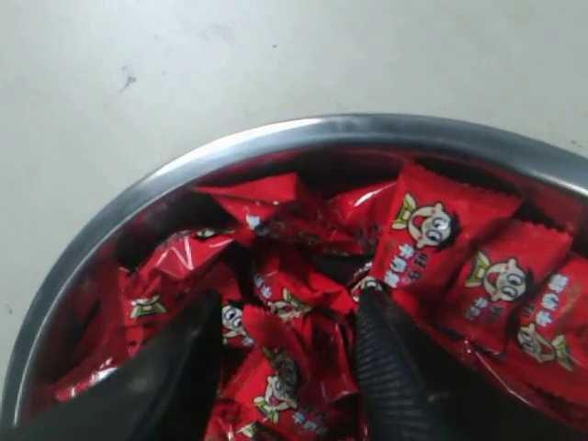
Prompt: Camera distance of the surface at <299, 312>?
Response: ~0.133 meters.

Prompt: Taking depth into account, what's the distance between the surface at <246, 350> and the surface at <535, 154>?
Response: ~0.101 meters.

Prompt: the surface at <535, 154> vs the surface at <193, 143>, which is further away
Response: The surface at <193, 143>.

